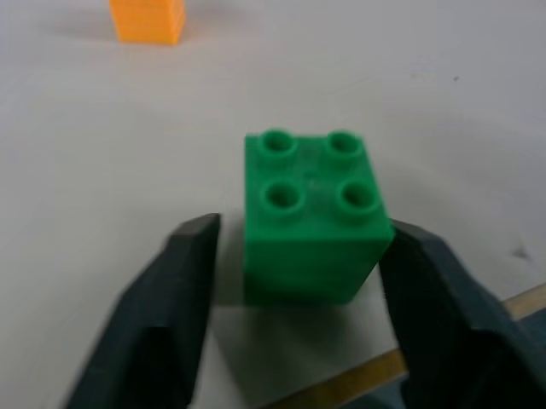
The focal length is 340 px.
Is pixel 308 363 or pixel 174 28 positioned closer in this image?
pixel 308 363

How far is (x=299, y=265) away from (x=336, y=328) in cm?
2.7

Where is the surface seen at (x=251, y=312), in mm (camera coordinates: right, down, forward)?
(-6, 31, 96)

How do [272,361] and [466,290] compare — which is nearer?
[466,290]

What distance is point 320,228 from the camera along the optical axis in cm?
7.5

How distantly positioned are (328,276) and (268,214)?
0.03 m

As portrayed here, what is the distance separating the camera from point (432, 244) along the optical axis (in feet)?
0.24

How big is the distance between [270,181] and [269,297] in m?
0.03

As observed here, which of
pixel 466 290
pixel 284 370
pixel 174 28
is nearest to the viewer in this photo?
pixel 466 290

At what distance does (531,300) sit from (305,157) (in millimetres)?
85

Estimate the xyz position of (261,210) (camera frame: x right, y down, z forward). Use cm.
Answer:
(-0.3, 0.1, 7.5)

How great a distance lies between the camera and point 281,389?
86 millimetres

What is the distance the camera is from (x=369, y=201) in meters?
0.08

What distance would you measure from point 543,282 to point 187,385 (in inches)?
4.43

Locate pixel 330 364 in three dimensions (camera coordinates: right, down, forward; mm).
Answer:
(15, 43, 90)

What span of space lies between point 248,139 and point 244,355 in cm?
5.8

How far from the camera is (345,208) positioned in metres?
0.07

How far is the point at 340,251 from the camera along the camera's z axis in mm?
78

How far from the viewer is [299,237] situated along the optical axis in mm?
74

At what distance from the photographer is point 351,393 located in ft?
0.28

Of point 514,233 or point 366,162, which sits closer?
point 366,162

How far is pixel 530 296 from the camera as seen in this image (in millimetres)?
104

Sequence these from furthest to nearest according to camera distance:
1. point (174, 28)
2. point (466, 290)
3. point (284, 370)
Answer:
1. point (174, 28)
2. point (284, 370)
3. point (466, 290)
